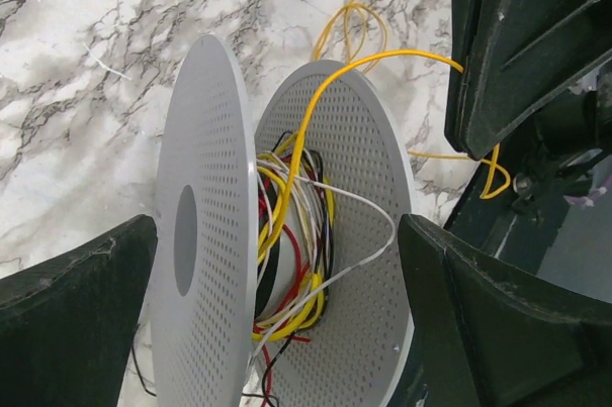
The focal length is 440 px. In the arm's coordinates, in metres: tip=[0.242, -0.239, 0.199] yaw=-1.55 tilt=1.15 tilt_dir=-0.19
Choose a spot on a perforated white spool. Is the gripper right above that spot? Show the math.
Perforated white spool: at (339, 372)
Going straight down, the gripper lands at: (177, 250)
Offset right in the image ≈ 0.045 m
Offset up in the image ≈ -0.058 m
Image right, in the arm's axes = (cos(yaw), sin(yaw)) = (cos(-1.55), sin(-1.55)) = (0.021, -1.000)
Image up, in the arm's axes = (-sin(yaw), cos(yaw)) = (1.000, 0.021)
Move = offset right · image right + offset up · image up = 0.045 · (0.021, -1.000) + (-0.058) · (1.000, 0.021) = (-0.057, -0.046) m
New position = tip + move = (0.242, -0.239) + (-0.057, -0.046) = (0.185, -0.285) m
Distance to move = √((-0.057)² + (-0.046)²) = 0.073 m
Lined up (within 0.02 m)? 0.073 ≥ 0.02, so no
